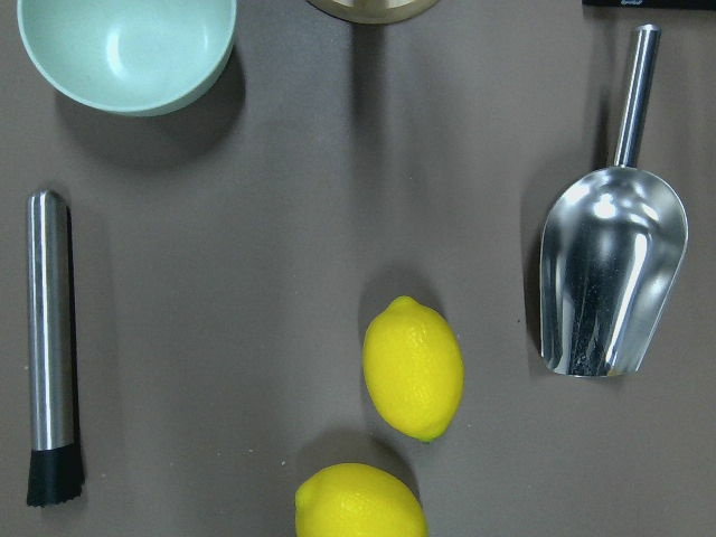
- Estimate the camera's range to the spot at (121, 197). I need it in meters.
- 0.369 m
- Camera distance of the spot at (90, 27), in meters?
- 0.358 m
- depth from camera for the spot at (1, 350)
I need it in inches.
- 14.1 in
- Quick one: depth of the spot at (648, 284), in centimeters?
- 35.4 cm
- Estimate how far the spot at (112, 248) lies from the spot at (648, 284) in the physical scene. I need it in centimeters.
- 37.4 cm
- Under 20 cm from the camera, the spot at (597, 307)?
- no
